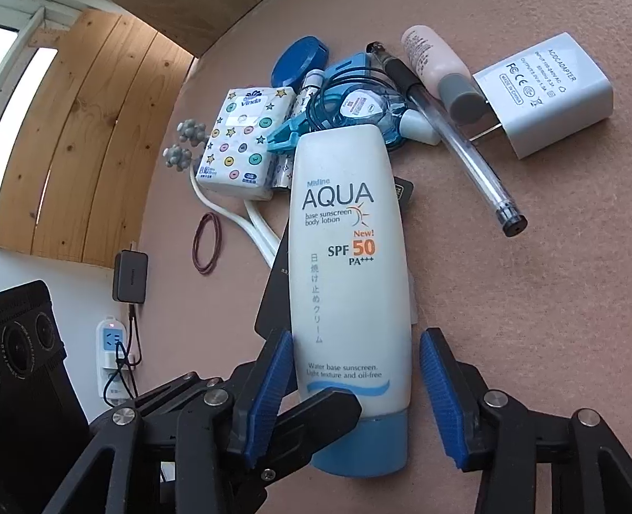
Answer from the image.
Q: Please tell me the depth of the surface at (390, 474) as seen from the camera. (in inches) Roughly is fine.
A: about 5 inches
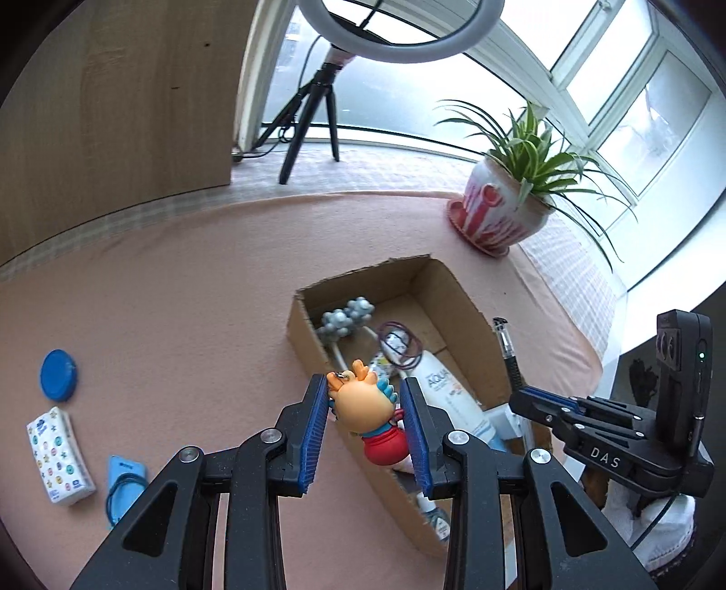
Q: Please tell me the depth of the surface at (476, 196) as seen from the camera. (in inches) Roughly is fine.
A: about 16 inches
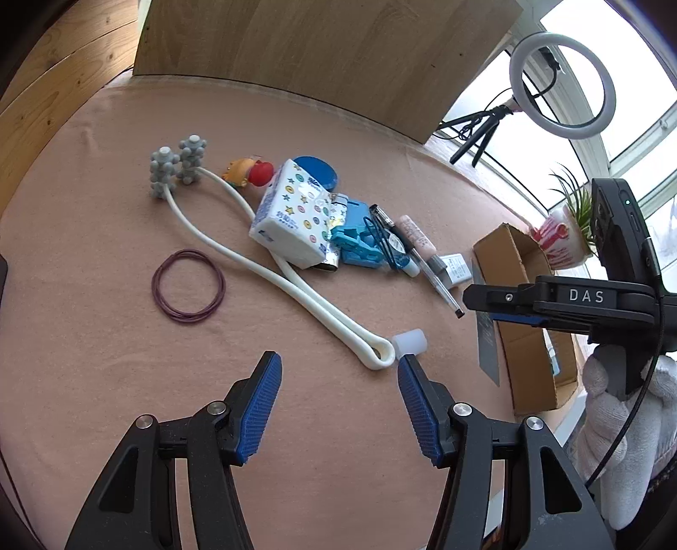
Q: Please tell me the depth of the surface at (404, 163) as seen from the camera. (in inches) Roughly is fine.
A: about 14 inches
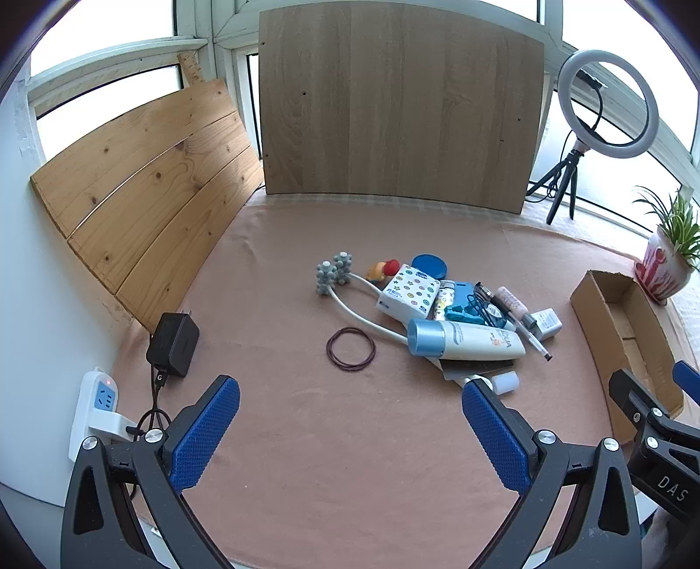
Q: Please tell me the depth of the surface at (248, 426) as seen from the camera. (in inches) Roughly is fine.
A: about 9 inches
